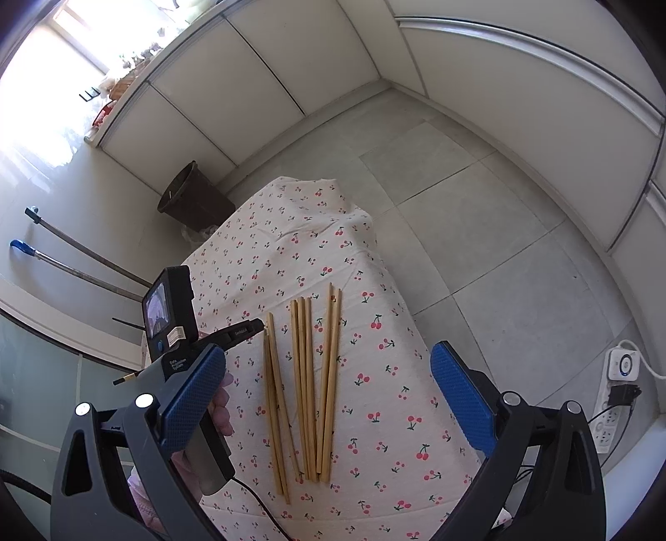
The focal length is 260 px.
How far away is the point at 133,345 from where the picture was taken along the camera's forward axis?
0.55 metres

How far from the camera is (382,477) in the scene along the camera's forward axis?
0.651 feet

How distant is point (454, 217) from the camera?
568mm

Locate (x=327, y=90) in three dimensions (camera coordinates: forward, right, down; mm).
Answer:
(924, -3, -813)

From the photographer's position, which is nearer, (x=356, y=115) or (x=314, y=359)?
(x=314, y=359)

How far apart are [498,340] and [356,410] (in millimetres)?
343

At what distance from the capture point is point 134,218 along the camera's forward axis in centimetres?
85.8

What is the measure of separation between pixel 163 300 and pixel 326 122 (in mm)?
1148

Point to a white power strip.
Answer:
(620, 374)

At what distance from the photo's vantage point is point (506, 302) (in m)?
0.43

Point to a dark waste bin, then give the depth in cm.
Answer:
(192,199), 88.6 cm

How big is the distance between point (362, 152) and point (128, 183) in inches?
41.58

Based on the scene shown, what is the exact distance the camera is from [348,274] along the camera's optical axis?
1.083 feet

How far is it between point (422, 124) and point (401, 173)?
0.27m

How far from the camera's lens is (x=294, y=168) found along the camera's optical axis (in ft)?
3.33

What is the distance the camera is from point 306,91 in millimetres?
903

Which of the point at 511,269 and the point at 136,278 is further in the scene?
the point at 136,278

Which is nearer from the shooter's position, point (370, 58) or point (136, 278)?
point (136, 278)

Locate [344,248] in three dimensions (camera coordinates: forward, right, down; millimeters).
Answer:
(355, 22, -36)
